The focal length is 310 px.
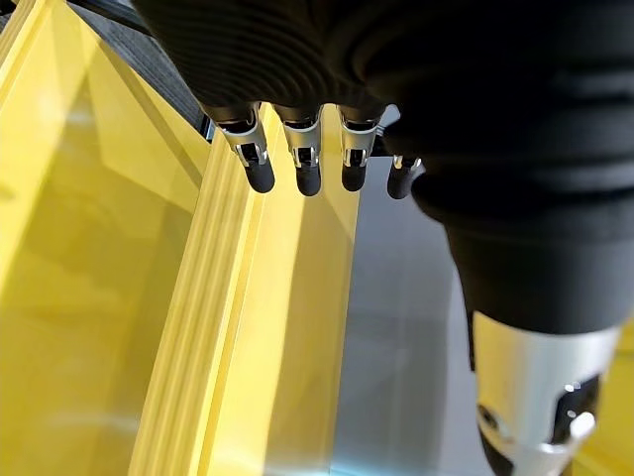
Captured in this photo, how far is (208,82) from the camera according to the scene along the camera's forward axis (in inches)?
3.39

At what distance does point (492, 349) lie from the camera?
0.06 m

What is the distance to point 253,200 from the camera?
7.33 inches

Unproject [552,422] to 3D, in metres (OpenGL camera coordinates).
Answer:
(0.045, -0.033, -0.062)

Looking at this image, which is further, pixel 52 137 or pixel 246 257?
pixel 52 137

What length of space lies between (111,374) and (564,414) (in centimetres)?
55.4

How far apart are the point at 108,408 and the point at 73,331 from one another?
13.8 centimetres

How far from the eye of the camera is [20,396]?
343 millimetres

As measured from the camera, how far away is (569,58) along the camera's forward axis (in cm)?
4.1

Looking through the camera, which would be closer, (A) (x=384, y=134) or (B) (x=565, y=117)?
(B) (x=565, y=117)

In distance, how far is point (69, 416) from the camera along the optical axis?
40.0 centimetres

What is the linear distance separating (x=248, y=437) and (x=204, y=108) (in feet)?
0.61

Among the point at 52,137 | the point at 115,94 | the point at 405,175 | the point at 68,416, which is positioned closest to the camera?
the point at 405,175

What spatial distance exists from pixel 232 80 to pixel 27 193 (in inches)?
15.65

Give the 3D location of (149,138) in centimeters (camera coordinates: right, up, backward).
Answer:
(-28.0, 18.8, -49.8)

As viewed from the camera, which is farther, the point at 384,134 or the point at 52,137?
the point at 52,137

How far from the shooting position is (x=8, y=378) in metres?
0.33

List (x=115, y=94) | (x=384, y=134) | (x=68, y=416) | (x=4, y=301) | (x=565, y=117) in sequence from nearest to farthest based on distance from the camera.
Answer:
(x=565, y=117) → (x=384, y=134) → (x=4, y=301) → (x=68, y=416) → (x=115, y=94)

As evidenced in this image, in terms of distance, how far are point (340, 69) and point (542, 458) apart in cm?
9.1

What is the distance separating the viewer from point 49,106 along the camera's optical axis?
0.36 metres

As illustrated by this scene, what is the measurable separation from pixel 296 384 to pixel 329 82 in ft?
0.84

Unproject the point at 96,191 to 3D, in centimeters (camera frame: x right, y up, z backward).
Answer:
(-30.6, 8.6, -41.9)

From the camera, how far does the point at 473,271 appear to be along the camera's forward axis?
0.201 ft
